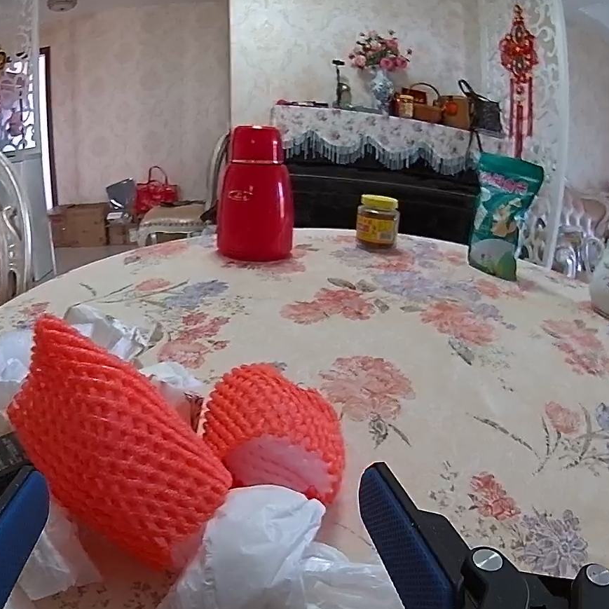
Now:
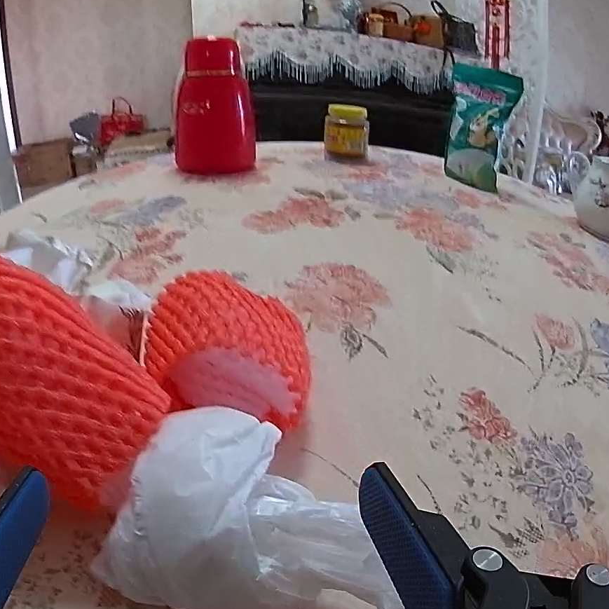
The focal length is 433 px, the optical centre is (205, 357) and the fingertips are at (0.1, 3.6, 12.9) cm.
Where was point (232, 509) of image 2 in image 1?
[289, 566]
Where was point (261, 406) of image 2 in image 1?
[302, 486]
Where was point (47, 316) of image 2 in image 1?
[138, 401]
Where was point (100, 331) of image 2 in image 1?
[177, 415]
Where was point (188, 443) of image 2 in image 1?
[253, 513]
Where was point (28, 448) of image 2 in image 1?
[113, 509]
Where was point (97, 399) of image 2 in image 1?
[176, 473]
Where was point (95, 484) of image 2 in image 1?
[170, 543]
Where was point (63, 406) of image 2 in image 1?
[148, 477]
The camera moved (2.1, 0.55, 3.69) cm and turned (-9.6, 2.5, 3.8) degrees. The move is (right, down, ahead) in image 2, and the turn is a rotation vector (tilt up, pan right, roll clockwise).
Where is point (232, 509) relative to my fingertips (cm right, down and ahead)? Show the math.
Same point in image 1: (289, 566)
Lens distortion: too large to triangulate
Estimated depth ≈ 12.6 cm
Right of the camera ≈ 0.8 cm
Down from the camera ≈ 4.6 cm
From the fingertips = (right, down, depth) - fingertips = (0.8, 4.6, 12.6) - (0.1, 3.6, 12.9) = (0.7, 1.0, -0.3) cm
Between the fingers? yes
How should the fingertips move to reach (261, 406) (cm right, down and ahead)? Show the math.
Same point in image 1: (302, 486)
Lens distortion: too large to triangulate
Estimated depth ≈ 21.3 cm
Right of the camera = (x - centre x) · depth / focal length = (261 - 205) · 21.3 / 433 = 2.8 cm
Down from the camera = (y - centre y) · depth / focal length = (406 - 357) · 21.3 / 433 = 2.4 cm
From the fingertips = (right, down, depth) - fingertips = (2.8, 2.4, 21.3) - (0.1, 3.6, 12.9) = (2.7, -1.2, 8.4) cm
Between the fingers? no
